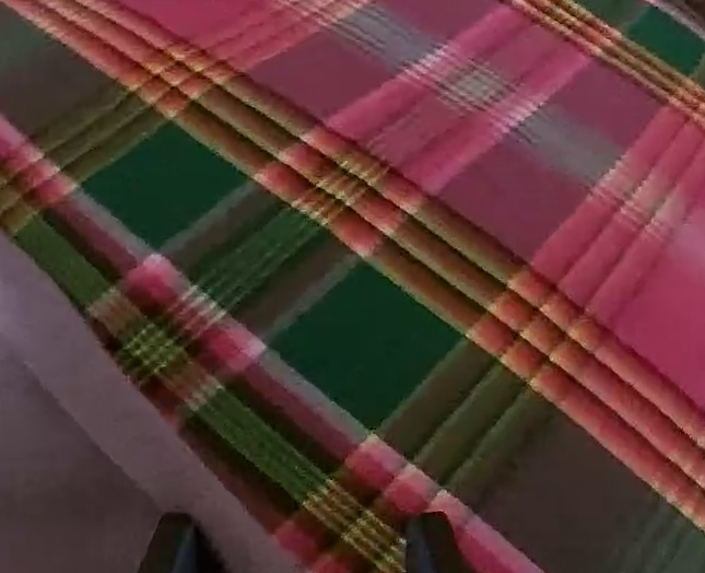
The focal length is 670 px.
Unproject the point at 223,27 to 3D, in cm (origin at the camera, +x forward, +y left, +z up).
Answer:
(23.5, 4.6, 9.7)

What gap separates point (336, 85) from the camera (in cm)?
22.2

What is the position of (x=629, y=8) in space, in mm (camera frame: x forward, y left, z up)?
(275, -128, 130)

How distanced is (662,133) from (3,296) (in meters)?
0.224

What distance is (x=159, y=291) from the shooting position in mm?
174

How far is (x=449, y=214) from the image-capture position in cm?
19.6

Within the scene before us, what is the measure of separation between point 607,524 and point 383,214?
0.104 metres

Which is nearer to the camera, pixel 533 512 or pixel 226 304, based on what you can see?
pixel 533 512

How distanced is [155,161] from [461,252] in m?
0.095

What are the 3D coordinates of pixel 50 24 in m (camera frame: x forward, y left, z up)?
(0.231, 0.115, 0.105)

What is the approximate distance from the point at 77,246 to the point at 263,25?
0.371 feet

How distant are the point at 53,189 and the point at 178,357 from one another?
0.071m

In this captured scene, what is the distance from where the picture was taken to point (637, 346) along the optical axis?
0.588 feet

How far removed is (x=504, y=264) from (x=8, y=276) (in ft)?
0.439

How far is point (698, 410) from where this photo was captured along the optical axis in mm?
170

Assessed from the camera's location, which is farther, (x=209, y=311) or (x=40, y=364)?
(x=209, y=311)

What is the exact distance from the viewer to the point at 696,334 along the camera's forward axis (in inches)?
7.24

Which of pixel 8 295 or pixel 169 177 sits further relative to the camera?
pixel 169 177

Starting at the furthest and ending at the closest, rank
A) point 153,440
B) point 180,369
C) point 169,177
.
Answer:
1. point 169,177
2. point 180,369
3. point 153,440

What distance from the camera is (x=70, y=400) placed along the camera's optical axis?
0.474 feet

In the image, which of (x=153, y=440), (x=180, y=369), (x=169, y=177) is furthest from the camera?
(x=169, y=177)

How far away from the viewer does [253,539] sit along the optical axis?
0.407ft

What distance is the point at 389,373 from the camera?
16.7 centimetres
